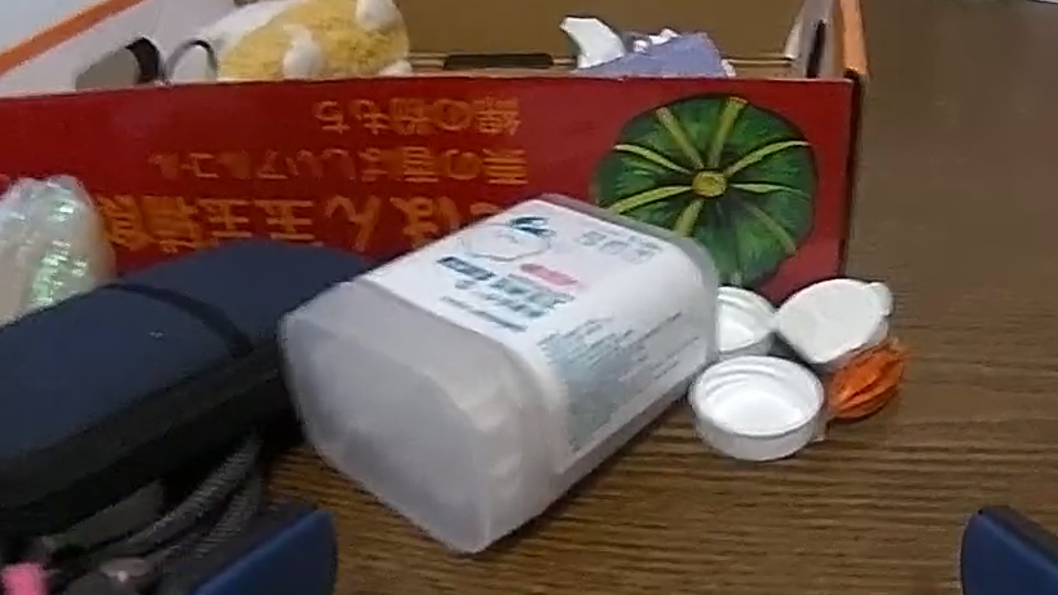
the pouch near x=93, y=370 depth value: 0.177 metres
the container near x=510, y=360 span: 0.101 metres
proximity winner the container near x=510, y=360 vs the box near x=391, y=177: The container
real distance the pouch near x=93, y=370 to the bag near x=3, y=255: 0.081 metres
